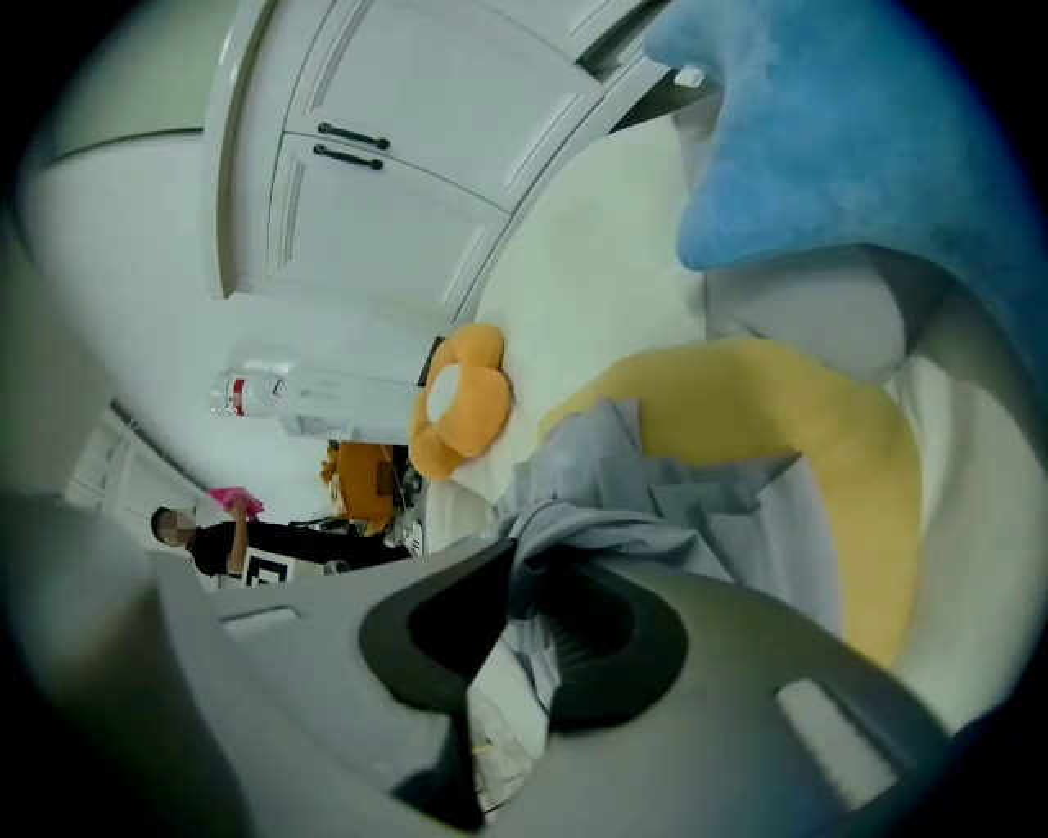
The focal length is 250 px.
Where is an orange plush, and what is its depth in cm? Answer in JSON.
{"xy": [460, 414], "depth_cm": 36.3}
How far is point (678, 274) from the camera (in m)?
0.171
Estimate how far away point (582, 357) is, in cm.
25.7
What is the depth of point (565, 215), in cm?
28.2
